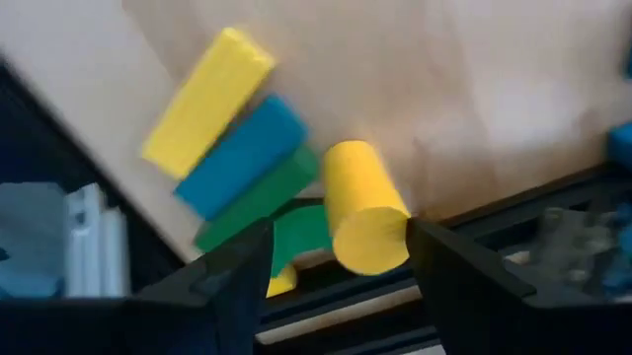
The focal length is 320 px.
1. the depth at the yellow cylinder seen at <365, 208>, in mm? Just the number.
97
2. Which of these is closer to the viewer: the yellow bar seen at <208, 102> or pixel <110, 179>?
yellow bar seen at <208, 102>
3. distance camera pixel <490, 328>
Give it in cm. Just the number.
6.5
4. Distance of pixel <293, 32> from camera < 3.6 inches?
No.
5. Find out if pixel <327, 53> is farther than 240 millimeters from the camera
No.
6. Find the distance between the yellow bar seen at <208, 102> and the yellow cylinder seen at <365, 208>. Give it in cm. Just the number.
7.5
